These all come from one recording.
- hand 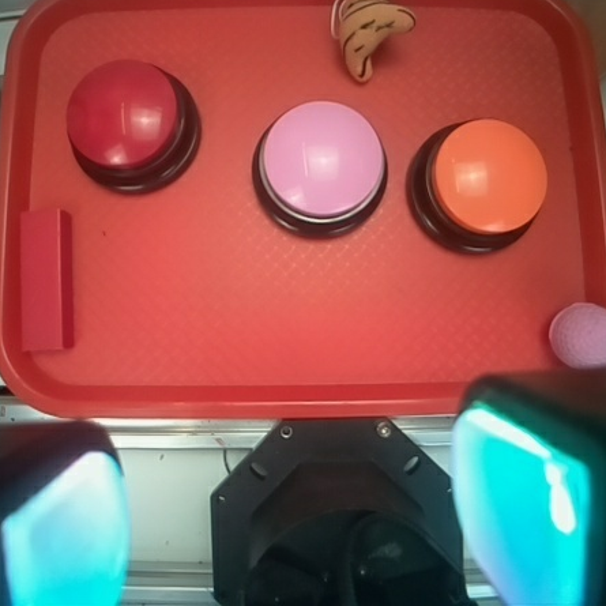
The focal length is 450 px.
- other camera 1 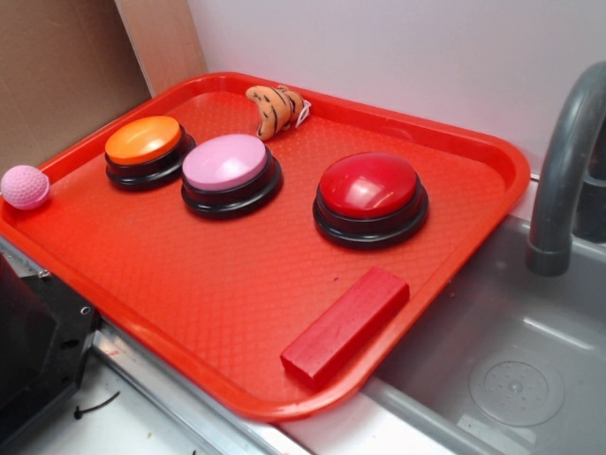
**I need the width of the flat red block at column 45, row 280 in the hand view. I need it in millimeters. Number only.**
31

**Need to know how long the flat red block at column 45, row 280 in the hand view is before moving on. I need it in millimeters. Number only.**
89

